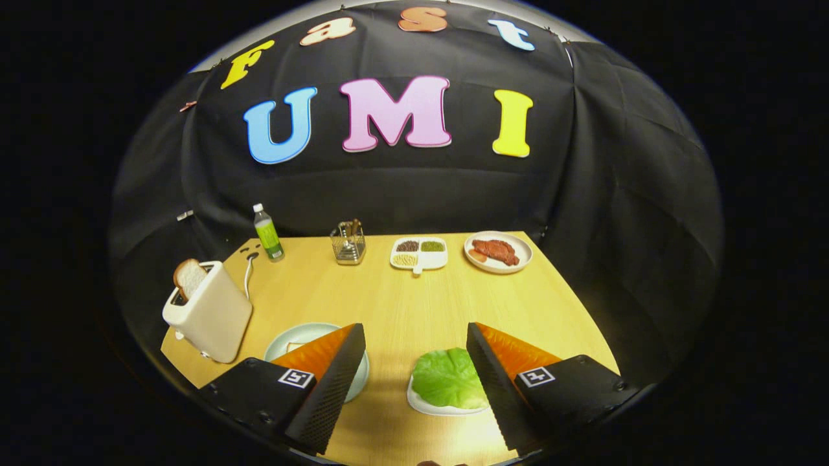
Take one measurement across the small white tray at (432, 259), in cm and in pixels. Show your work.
True span ≈ 16.1 cm
Opposite edges: (390, 255), (447, 255)
Apparent span = 447 - 390 = 57 px
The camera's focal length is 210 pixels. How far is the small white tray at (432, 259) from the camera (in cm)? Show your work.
Depth = focal length · true span / apparent span = 210 · 16.1 / 57 = 59.3 cm
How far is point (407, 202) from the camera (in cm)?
73.6
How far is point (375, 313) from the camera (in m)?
0.417
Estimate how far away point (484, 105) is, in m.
0.559
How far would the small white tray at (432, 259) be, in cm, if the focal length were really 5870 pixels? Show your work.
Depth = focal length · true span / apparent span = 5870 · 16.1 / 57 = 1658.0 cm
